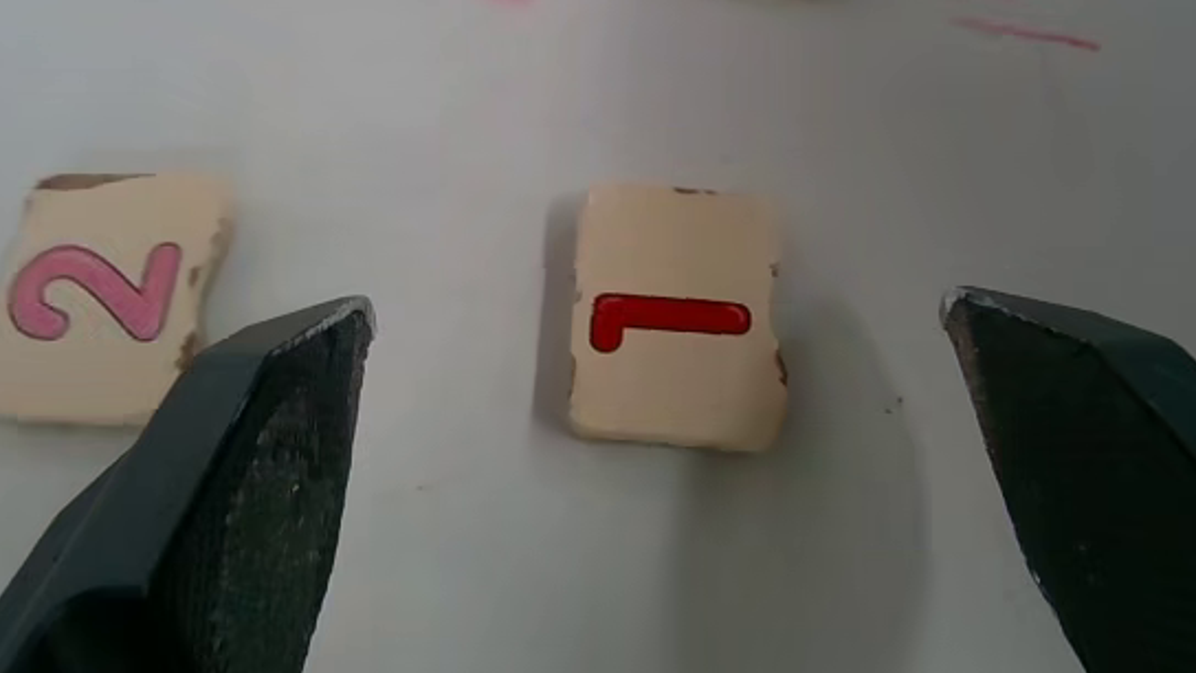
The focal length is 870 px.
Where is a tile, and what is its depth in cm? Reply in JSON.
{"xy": [89, 337], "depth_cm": 11.1}
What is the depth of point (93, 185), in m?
0.121
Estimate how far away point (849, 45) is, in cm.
14.6
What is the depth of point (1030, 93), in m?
0.143
